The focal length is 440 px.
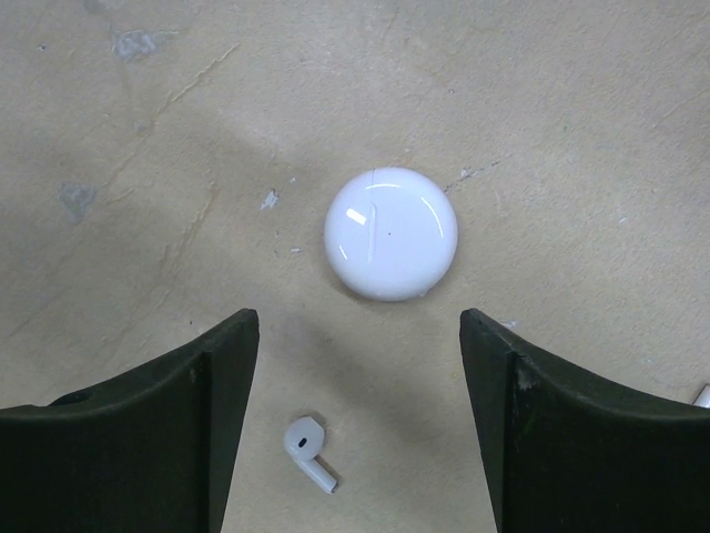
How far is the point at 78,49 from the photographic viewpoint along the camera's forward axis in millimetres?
182

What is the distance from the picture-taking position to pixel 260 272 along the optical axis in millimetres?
180

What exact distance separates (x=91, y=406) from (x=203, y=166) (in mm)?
131

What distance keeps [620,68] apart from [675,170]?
44mm

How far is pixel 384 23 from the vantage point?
172mm

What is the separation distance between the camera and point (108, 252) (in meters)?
0.18

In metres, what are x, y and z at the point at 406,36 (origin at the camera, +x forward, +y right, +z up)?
(0.171, 0.017, 0.093)

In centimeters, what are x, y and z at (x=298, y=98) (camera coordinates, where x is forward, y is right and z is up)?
(17.6, -2.6, 7.0)

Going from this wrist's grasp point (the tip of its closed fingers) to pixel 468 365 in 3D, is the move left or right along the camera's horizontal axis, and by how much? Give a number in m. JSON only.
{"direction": "right", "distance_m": 0.035}

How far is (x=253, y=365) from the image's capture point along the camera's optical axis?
14.4cm

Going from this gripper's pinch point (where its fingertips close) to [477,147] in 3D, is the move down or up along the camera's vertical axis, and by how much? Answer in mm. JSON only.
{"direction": "up", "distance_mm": 65}

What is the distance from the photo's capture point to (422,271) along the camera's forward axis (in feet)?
0.51

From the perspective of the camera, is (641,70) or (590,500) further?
(641,70)

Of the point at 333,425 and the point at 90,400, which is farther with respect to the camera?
the point at 333,425

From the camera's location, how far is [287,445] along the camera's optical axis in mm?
170

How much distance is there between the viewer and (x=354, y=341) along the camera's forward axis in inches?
7.00

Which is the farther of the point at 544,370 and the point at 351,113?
the point at 351,113

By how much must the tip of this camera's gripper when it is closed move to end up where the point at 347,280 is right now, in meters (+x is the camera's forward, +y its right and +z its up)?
(0.012, -0.004, 0.013)

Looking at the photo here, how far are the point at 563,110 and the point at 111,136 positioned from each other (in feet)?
0.61

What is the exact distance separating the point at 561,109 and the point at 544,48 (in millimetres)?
25

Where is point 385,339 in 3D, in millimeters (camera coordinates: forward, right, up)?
(177, 9, -27)

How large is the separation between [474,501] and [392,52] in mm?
184

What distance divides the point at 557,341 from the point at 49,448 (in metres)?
0.17

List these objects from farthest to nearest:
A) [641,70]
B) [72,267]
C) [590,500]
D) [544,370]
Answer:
[72,267]
[641,70]
[544,370]
[590,500]

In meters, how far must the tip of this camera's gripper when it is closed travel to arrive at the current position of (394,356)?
0.04

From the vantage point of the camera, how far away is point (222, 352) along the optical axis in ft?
0.37

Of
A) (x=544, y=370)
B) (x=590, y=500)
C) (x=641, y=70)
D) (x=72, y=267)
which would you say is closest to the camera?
(x=590, y=500)
